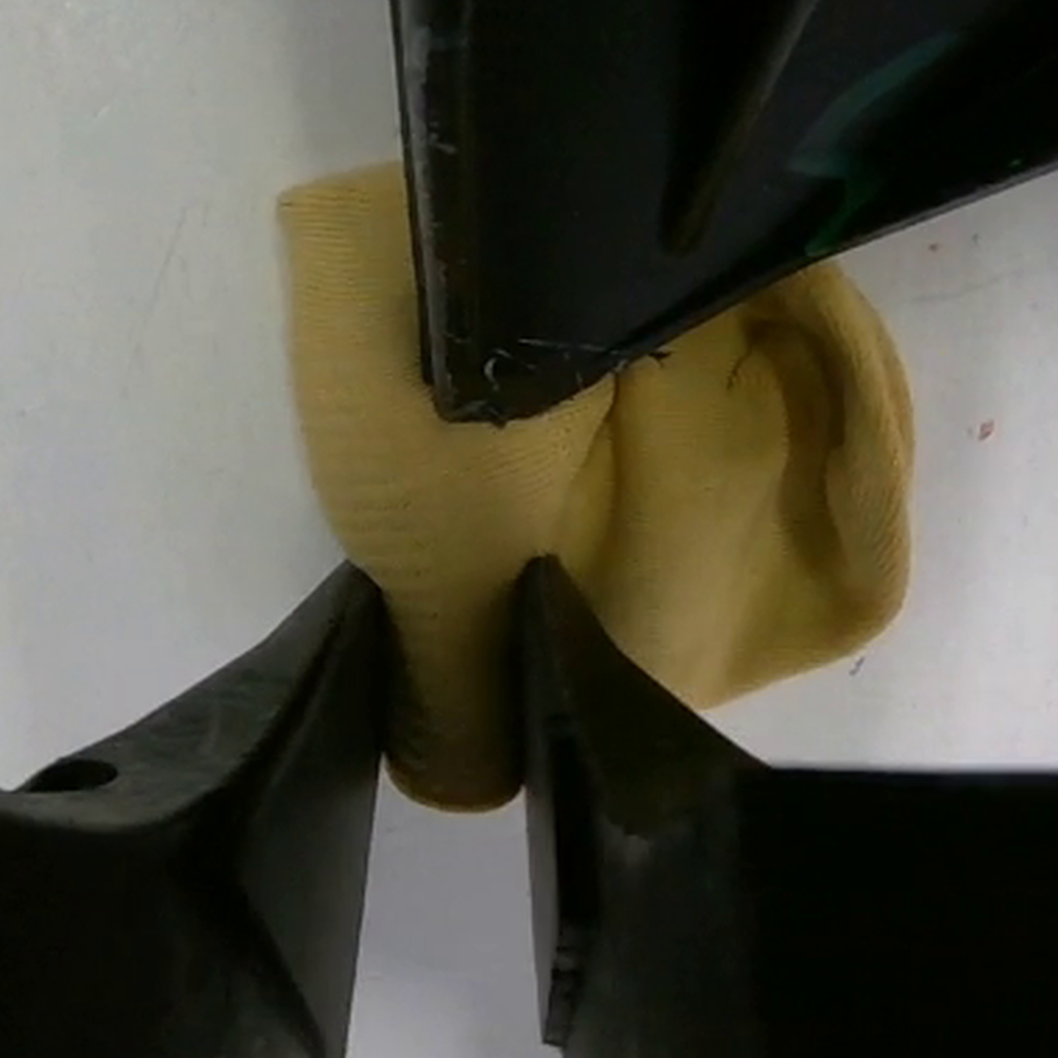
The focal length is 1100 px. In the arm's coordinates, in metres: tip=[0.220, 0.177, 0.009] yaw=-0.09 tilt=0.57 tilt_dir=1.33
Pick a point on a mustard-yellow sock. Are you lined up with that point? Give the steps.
Mustard-yellow sock: at (722, 488)
Spot straight below the gripper: (453, 575)
Offset right in the picture ≈ 0.034 m
Offset up in the picture ≈ 0.015 m
Picture right, in the arm's axes = (cos(yaw), sin(yaw)) = (cos(-0.09), sin(-0.09)) = (0.996, -0.090)
Picture up, in the arm's axes = (-sin(yaw), cos(yaw)) = (0.090, 0.996)
Move = offset right × picture right + offset up × picture up = 0.034 × (0.996, -0.090) + 0.015 × (0.090, 0.996) = (0.035, 0.012) m
Target = tip + move = (0.220, 0.177) + (0.035, 0.012) = (0.255, 0.189) m
Distance to move = √(0.035² + 0.012²) = 0.037 m
Lined up (within 0.02 m)? 0.037 ≥ 0.02, so no
